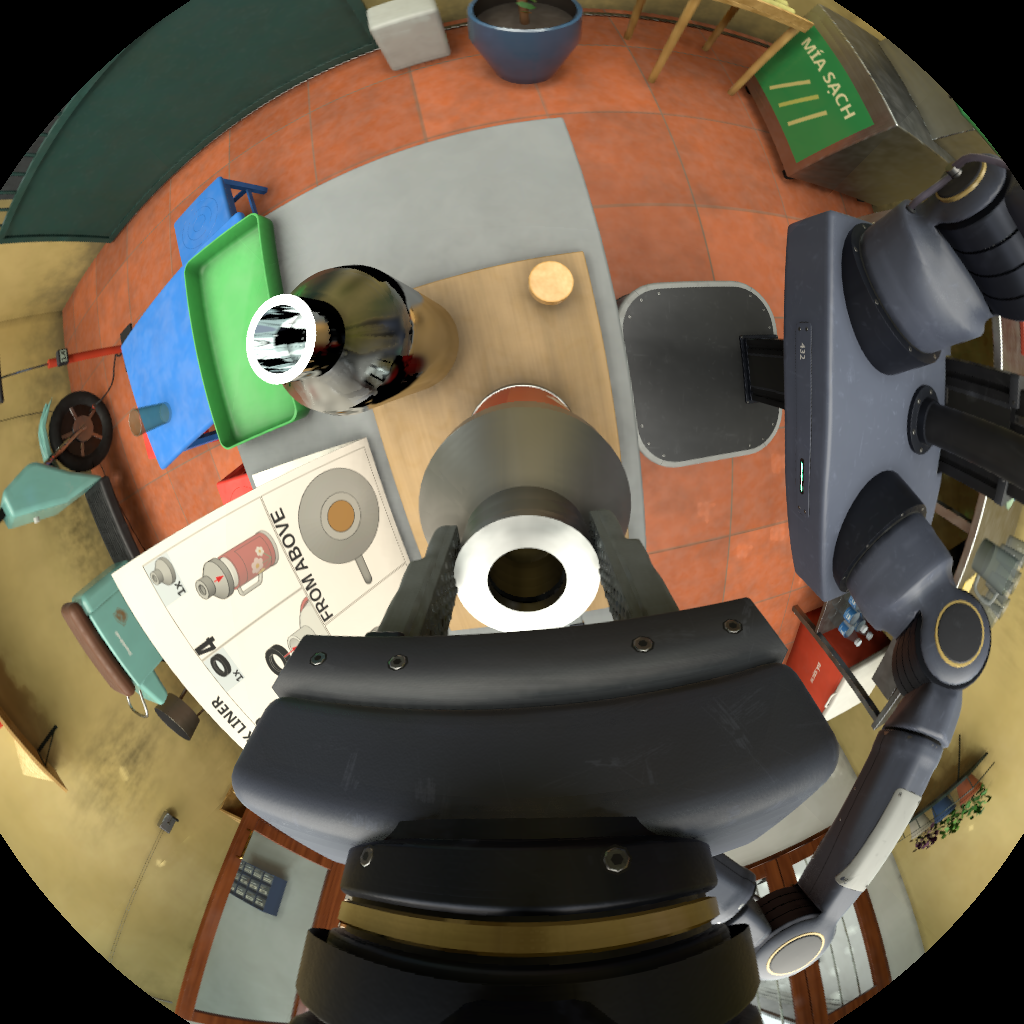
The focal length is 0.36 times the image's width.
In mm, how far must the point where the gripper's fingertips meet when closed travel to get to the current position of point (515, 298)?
265

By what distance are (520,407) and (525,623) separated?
0.103 metres

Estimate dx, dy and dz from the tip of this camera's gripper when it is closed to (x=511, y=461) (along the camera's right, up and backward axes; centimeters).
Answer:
(-0.6, 3.4, -0.1)

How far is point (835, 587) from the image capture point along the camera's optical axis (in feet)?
1.083

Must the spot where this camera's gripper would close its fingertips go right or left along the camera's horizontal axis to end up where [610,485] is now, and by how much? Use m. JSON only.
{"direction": "right", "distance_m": 0.044}

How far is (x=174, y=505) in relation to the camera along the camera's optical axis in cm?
126.9

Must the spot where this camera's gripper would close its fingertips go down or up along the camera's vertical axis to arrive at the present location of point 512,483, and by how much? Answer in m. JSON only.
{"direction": "up", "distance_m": 0.024}

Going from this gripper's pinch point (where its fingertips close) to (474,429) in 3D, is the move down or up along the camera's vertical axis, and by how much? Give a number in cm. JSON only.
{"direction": "up", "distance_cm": 5.2}

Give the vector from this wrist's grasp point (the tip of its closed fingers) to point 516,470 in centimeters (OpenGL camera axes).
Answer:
(-0.4, 3.0, 0.1)

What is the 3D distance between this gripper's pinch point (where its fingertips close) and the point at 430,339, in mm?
150

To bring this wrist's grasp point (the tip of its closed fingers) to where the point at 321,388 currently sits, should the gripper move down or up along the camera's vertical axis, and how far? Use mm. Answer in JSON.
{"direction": "up", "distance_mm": 78}

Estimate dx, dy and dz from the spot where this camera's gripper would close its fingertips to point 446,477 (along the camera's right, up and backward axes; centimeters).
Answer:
(-3.9, 2.9, -1.6)

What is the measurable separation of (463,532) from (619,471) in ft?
0.284

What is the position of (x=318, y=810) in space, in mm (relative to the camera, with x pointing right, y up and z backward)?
(-30, -47, -38)

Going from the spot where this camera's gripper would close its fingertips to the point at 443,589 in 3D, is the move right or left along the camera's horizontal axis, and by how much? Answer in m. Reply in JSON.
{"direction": "left", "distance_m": 0.030}

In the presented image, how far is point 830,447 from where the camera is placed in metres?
0.262

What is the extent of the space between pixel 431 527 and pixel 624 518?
0.106m

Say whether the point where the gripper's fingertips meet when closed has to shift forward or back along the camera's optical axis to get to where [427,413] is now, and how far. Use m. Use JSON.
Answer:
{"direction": "forward", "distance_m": 0.199}

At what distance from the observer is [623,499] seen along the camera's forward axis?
189mm

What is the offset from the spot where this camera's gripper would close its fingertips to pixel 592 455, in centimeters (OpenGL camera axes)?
(3.4, 3.9, -1.2)
